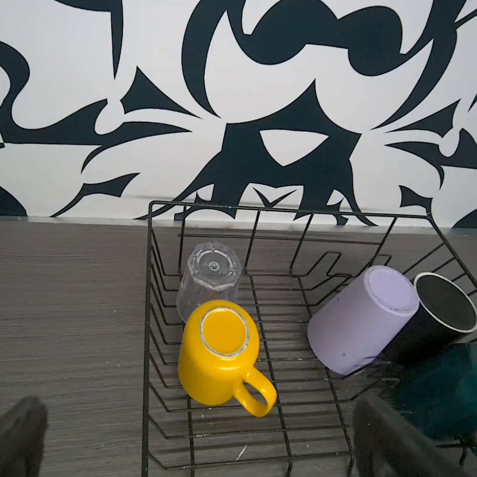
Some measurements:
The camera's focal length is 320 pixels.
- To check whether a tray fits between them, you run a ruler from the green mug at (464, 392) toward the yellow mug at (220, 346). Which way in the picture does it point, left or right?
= left
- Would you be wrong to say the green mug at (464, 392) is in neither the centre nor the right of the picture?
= yes
